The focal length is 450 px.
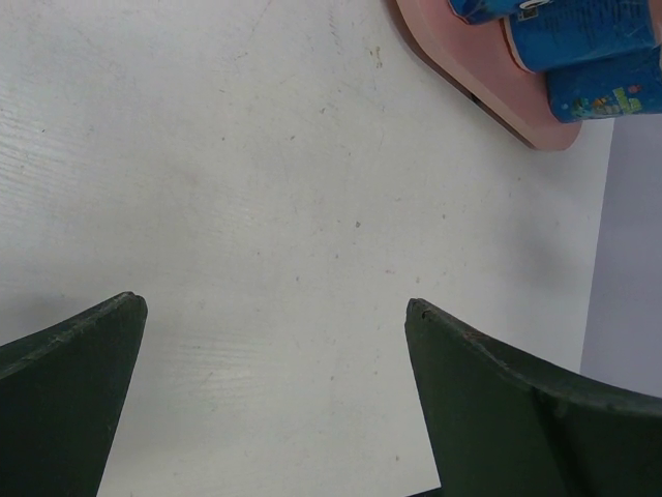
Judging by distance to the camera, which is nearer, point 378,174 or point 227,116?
point 227,116

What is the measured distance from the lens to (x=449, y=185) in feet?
1.402

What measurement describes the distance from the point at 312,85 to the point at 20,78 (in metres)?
0.174

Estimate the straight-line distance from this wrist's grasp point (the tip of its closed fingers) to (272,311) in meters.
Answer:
0.141

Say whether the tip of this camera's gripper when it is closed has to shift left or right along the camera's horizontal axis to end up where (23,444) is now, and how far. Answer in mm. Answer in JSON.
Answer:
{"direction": "left", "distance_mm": 38}

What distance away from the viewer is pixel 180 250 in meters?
0.238

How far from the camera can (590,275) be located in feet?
2.424

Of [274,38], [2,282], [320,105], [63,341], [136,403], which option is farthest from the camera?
[320,105]

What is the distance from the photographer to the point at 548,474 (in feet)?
0.232

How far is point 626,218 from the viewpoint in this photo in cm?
76.9

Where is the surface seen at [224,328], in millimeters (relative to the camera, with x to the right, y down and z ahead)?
(-63, 48, 261)

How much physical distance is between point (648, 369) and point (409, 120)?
59.6cm

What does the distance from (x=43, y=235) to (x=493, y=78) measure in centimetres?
38.4

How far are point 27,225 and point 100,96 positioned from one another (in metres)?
0.069

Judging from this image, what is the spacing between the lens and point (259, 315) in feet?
0.914

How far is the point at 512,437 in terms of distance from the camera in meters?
0.081

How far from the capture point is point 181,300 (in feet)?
0.788

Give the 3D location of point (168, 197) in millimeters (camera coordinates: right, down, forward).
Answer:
(-87, -27, 231)

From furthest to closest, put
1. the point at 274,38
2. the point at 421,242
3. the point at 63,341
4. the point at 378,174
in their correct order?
1. the point at 421,242
2. the point at 378,174
3. the point at 274,38
4. the point at 63,341

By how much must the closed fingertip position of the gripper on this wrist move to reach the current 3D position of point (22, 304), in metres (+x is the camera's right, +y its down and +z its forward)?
(-0.117, 0.006, 0.036)

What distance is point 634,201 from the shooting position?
0.766 meters

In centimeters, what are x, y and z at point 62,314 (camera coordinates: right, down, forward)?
(-12.5, 3.1, 19.6)

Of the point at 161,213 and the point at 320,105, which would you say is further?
the point at 320,105

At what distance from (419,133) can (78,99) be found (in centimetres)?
27.2

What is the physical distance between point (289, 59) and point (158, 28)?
87 millimetres

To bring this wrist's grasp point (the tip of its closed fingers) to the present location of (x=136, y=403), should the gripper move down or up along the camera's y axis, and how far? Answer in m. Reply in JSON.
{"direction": "down", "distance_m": 0.062}

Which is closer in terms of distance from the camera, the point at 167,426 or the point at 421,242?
the point at 167,426
